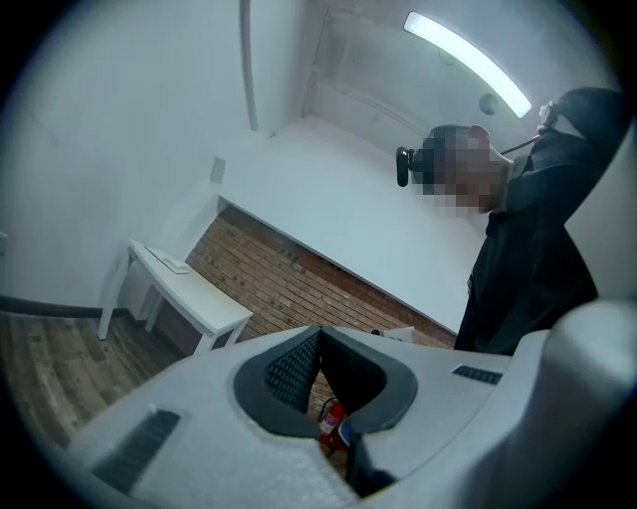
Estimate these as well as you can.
Where along the depth axis is the spot at (203, 173), counting from the camera?

1.016 m

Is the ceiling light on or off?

The ceiling light is on.

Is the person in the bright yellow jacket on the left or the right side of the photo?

On the right, but their clothing is dark, not yellow.

Is it more than 1 m from the camera to the spot at (220, 313)? True or false?

False

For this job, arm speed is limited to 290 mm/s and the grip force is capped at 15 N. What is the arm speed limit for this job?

290 mm/s

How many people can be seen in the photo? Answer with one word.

One

Let me know the depth of the white table at pixel (204, 303).

0.641 m

